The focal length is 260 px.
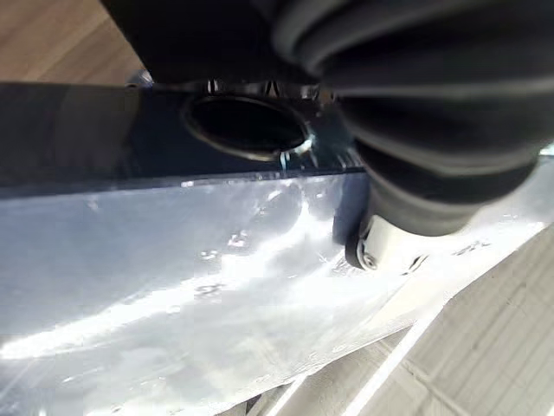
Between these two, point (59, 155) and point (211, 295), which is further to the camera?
point (211, 295)

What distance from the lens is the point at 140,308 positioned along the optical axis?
75 mm

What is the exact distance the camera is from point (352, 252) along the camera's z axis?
82 mm

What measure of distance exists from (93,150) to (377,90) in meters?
0.058

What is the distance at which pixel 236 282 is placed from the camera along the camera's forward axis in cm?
7.9

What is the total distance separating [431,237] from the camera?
6.4cm

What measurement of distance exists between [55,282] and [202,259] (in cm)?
4.3

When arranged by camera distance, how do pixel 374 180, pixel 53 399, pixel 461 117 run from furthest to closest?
pixel 53 399
pixel 374 180
pixel 461 117

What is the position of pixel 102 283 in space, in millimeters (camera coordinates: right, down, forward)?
(-49, 18, 71)

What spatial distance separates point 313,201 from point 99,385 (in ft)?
0.554

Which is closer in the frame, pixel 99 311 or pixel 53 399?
pixel 99 311

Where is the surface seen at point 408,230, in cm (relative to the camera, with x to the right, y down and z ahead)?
(3.1, 0.4, 6.6)

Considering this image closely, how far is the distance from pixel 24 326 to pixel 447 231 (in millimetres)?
117

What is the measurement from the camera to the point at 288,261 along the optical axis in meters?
0.081

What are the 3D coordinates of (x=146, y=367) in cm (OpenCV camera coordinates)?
(-5.9, 6.4, 11.2)

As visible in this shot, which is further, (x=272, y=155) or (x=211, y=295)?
(x=211, y=295)

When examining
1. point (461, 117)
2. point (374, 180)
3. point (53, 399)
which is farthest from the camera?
point (53, 399)

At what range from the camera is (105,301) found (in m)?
0.072

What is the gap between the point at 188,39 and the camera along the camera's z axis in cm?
10.8

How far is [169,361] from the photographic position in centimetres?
12.7

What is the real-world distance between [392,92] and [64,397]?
0.191 metres

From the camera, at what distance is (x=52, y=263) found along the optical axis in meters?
0.066

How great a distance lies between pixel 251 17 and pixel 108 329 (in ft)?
0.351
